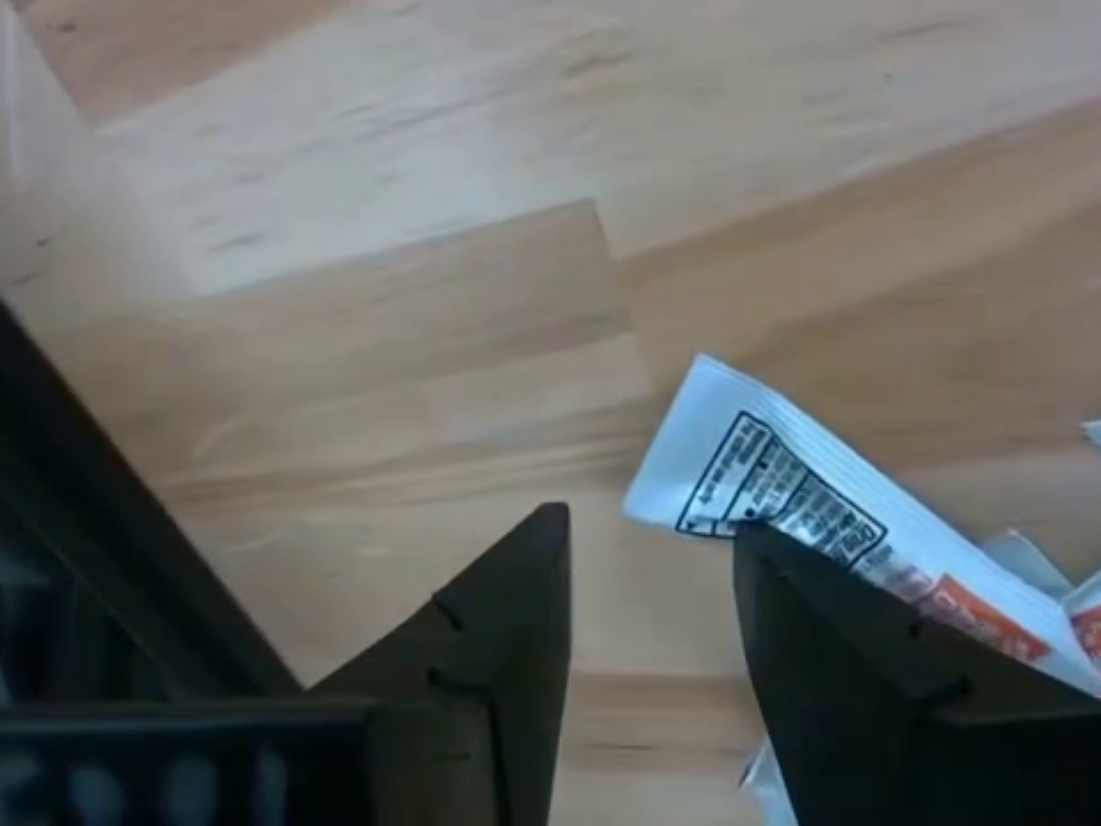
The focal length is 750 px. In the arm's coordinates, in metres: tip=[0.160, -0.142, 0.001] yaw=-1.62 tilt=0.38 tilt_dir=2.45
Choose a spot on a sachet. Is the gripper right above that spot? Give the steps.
Sachet: pixel (778, 487)
Going straight down, the gripper lands at: (663, 514)
Error right in the image ≈ 0.017 m
Error up in the image ≈ 0.010 m
Image right, in the arm's axes = (cos(yaw), sin(yaw)) = (cos(-1.62), sin(-1.62)) = (-0.049, -0.999)
Image up, in the arm's axes = (-sin(yaw), cos(yaw)) = (0.999, -0.049)
Move = error right × image right + error up × image up = 0.017 × (-0.049, -0.999) + 0.010 × (0.999, -0.049) = (0.009, -0.017) m
Goal = tip + move = (0.160, -0.142) + (0.009, -0.017) = (0.169, -0.159) m
Distance to move = √(0.009² + (-0.017)²) = 0.019 m
Lined up (within 0.02 m)? 0.019 < 0.02, so yes
